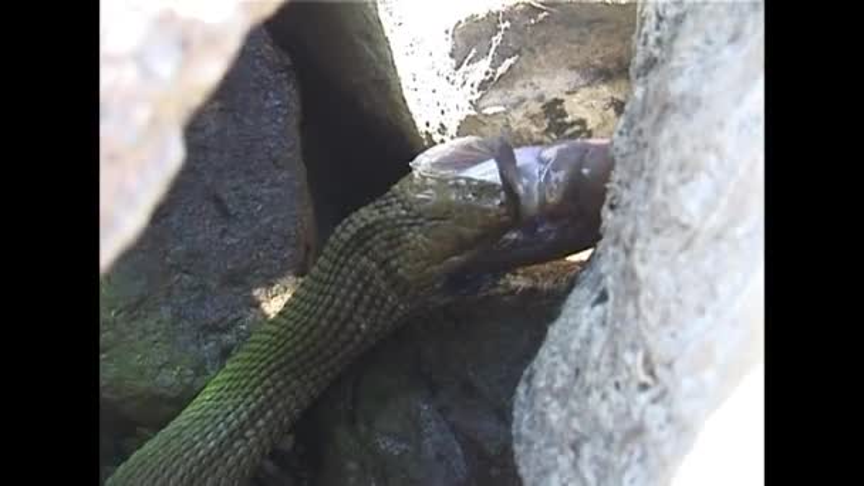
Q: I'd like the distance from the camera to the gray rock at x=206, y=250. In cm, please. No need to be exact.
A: About 96 centimetres
